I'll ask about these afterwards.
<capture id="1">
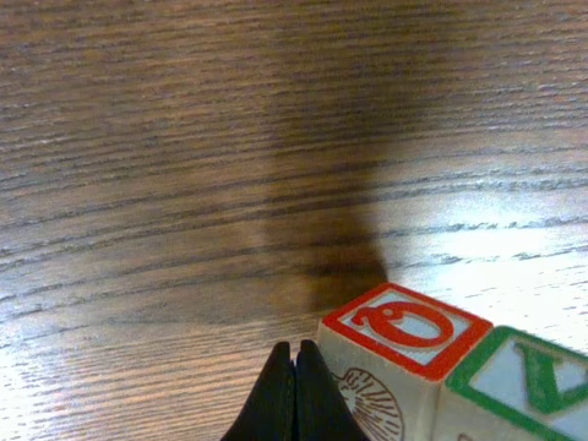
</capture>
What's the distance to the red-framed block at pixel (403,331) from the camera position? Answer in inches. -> 3.4 in
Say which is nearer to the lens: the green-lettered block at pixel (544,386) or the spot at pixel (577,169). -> the green-lettered block at pixel (544,386)
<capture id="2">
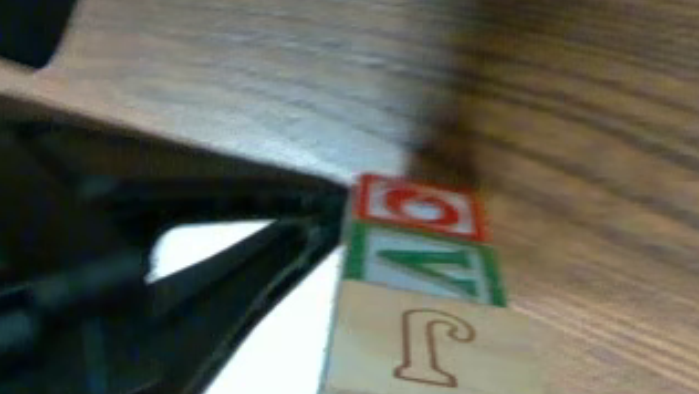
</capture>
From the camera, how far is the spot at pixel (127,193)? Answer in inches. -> 4.7 in
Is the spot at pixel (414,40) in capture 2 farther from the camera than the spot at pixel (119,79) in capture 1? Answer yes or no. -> yes
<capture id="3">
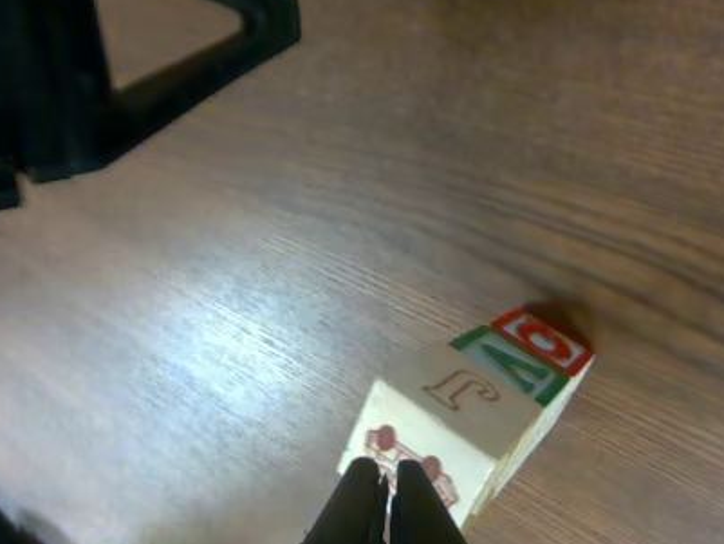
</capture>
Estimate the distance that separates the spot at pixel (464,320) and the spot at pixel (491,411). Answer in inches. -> 3.2 in
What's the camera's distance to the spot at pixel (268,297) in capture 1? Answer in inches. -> 4.2 in
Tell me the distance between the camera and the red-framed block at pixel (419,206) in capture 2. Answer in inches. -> 6.2 in
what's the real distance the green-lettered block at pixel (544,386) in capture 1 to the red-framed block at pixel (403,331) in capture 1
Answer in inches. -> 1.1 in
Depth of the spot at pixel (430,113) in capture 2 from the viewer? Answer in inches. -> 7.0 in
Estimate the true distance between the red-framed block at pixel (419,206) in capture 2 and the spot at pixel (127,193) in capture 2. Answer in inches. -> 2.5 in
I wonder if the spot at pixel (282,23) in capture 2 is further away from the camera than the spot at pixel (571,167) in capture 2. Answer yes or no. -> yes
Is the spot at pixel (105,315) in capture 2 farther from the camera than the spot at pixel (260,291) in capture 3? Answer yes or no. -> no
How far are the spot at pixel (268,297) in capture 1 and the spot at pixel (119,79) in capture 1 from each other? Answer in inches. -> 2.5 in
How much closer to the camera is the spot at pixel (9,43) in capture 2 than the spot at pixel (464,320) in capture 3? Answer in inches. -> 4.4 in
